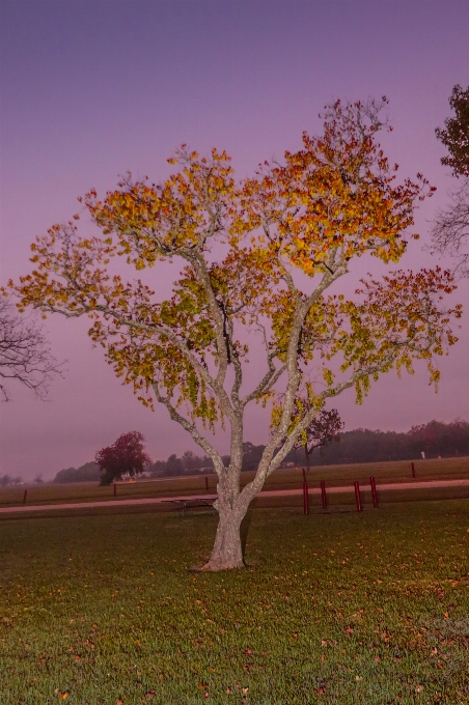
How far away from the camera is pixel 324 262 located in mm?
13492

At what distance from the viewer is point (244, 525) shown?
20625 mm

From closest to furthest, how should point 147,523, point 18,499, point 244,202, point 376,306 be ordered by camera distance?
point 244,202 → point 376,306 → point 147,523 → point 18,499

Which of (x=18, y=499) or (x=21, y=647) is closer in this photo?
(x=21, y=647)

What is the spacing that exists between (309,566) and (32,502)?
41.5 meters

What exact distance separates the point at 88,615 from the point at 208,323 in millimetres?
8811

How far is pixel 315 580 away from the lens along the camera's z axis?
36.2 ft

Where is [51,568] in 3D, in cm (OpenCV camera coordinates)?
(-513, 606, 1491)

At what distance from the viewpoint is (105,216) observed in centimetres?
1444

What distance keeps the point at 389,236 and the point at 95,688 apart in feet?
36.7

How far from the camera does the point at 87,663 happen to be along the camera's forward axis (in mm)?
7254

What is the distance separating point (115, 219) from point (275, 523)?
13233 millimetres

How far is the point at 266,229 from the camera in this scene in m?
14.4

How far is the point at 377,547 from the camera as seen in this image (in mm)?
14109

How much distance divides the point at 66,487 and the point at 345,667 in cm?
7915

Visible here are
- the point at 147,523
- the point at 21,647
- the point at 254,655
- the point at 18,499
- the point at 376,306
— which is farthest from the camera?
the point at 18,499

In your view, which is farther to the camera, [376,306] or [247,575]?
[376,306]

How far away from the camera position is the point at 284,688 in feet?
19.1

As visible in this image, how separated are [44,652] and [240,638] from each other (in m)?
2.92

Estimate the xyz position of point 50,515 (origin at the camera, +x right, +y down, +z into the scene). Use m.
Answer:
(-11.17, 9.91, 32.28)

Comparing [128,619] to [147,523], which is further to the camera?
[147,523]

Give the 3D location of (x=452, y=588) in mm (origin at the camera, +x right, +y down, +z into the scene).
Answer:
(3838, 4148, 9352)

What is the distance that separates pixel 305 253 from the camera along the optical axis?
1330cm
